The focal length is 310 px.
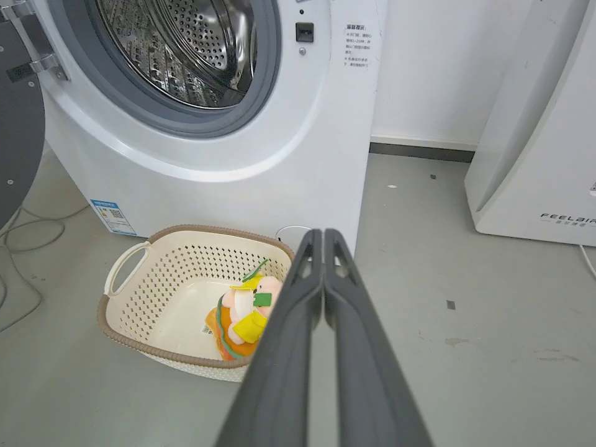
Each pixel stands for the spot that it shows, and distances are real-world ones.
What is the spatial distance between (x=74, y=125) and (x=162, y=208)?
20.9 cm

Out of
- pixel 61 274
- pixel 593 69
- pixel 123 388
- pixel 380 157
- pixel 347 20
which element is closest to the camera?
pixel 347 20

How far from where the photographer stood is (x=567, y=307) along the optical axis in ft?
1.937

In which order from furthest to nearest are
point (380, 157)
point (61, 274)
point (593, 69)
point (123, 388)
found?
1. point (380, 157)
2. point (61, 274)
3. point (123, 388)
4. point (593, 69)

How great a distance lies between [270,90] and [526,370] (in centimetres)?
64.5

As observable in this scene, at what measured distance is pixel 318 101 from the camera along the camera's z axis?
418mm

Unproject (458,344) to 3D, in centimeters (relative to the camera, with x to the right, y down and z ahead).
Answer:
(30.6, 23.0, 56.3)

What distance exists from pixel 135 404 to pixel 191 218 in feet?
1.142

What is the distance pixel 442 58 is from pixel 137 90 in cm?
72.6

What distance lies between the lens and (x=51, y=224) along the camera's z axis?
87.0cm

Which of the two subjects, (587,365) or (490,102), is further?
(490,102)

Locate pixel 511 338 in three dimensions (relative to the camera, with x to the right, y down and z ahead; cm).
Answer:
(41.2, 22.2, 55.9)

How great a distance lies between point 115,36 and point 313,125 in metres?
0.390

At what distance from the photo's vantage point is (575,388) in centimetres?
48.5

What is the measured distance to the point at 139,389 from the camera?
0.547 meters

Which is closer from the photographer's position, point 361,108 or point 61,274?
point 361,108

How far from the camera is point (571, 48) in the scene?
0.432m

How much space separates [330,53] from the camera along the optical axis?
0.365 m

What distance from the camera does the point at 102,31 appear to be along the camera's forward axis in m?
0.500

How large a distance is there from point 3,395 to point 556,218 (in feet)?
3.787

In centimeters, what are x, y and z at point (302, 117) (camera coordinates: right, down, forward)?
(0.7, -15.8, 45.1)

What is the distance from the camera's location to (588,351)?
52.6cm

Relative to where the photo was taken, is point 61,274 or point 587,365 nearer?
point 587,365
